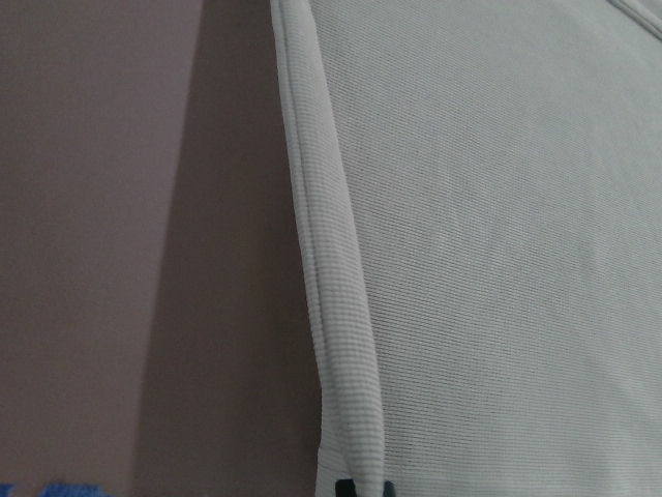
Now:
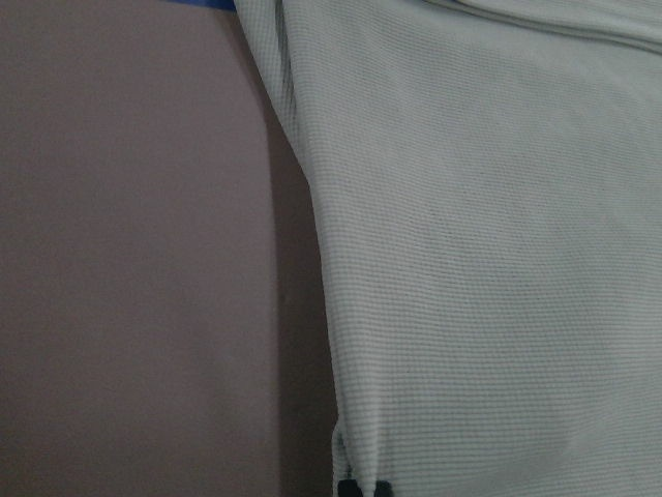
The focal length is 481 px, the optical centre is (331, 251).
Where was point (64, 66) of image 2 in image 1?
out of view
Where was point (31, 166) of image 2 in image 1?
out of view
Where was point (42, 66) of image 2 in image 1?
out of view
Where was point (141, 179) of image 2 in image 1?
out of view
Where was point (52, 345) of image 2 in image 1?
out of view
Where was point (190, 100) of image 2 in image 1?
out of view
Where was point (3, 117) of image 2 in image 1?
out of view
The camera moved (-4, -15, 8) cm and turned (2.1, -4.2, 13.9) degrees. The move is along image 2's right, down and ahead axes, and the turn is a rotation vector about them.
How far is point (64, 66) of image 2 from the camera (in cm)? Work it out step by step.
In image 1: out of view, so can't triangulate
Depth ≈ 18.0 cm
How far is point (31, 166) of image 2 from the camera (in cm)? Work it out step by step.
In image 1: out of view, so can't triangulate
Depth ≈ 16.6 cm
